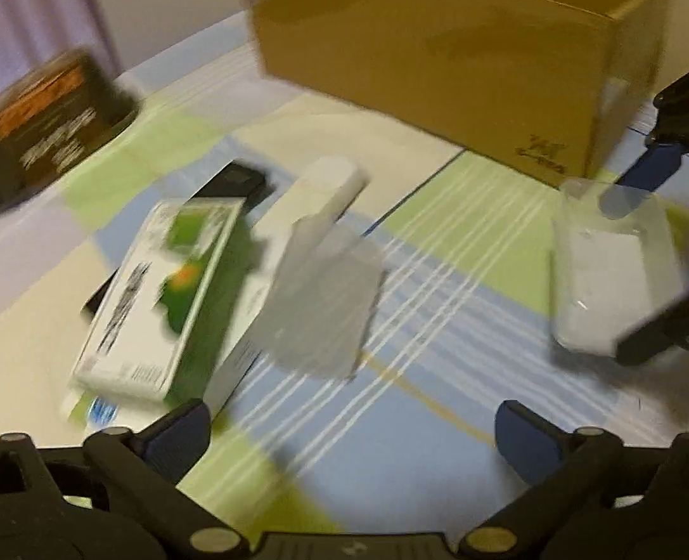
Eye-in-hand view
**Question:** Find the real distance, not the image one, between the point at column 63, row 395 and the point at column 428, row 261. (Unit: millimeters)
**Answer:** Roughly 232 millimeters.

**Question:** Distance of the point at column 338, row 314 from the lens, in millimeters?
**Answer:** Roughly 253 millimeters.

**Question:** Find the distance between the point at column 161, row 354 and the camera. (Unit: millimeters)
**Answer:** Roughly 186 millimeters.

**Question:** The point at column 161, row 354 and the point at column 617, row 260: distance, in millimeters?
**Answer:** Roughly 206 millimeters.

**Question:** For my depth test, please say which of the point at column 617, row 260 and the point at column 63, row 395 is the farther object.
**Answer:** The point at column 63, row 395.

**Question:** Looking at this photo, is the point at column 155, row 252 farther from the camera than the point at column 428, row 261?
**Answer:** No.

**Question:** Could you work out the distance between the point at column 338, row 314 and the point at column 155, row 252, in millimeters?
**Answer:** Roughly 102 millimeters.

